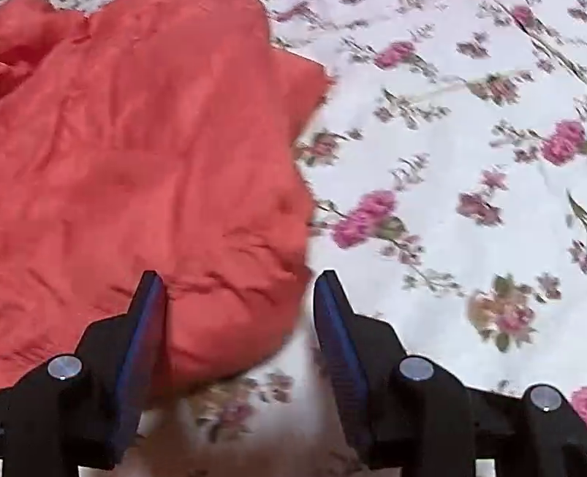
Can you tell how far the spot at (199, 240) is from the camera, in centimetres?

About 14.0 centimetres from the camera.

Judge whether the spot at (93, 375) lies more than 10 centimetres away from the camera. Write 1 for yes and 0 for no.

0

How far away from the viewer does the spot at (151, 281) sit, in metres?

0.114 metres or so.

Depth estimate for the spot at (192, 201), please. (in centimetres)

That's 14.6 centimetres.

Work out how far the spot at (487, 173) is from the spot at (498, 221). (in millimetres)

The distance is about 27 millimetres.

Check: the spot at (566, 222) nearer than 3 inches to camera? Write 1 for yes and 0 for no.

0

